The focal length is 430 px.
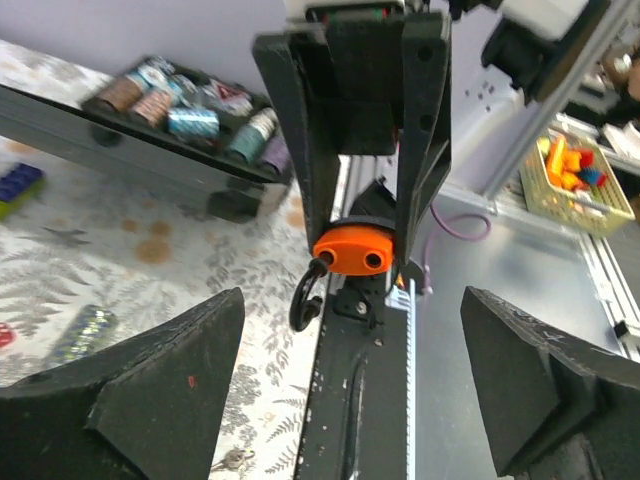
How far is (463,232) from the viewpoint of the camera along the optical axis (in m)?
0.78

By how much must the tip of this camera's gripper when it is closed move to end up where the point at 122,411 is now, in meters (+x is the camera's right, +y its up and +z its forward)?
(-0.045, -0.009, -0.073)

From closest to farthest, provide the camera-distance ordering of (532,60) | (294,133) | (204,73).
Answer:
1. (294,133)
2. (532,60)
3. (204,73)

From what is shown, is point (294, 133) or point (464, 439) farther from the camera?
point (464, 439)

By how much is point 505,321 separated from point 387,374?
0.46m

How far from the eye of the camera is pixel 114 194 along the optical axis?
2.076 feet

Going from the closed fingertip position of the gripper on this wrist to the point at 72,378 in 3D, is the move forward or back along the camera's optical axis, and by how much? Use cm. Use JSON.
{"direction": "back", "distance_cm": 7.4}

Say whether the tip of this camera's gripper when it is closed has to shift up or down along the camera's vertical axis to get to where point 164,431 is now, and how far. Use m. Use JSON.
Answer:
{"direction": "down", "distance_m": 0.019}

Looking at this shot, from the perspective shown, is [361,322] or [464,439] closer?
[464,439]

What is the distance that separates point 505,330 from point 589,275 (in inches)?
33.15

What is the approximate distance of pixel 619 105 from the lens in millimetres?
1164

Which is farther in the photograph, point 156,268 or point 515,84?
point 156,268

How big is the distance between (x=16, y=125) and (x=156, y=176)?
144 millimetres

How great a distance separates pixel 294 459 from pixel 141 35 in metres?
0.74

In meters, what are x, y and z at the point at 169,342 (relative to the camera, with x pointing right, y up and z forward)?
(-0.032, -0.022, 0.096)

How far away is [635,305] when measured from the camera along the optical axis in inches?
29.92

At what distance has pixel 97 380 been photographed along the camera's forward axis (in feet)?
0.24

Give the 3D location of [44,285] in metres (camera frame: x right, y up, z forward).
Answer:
(-0.311, -0.052, 0.515)

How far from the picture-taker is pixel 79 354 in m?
0.43

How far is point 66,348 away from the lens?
431mm

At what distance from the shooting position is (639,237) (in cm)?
254.6

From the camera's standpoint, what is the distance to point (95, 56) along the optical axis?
0.83 m

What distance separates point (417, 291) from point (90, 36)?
28.83 inches

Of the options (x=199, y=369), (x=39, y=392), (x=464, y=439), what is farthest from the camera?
(x=464, y=439)

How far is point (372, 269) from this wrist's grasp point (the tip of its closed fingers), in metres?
0.08

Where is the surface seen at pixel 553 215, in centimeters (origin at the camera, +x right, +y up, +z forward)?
(50.3, 5.3, 88.0)

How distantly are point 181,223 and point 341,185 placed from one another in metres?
0.29
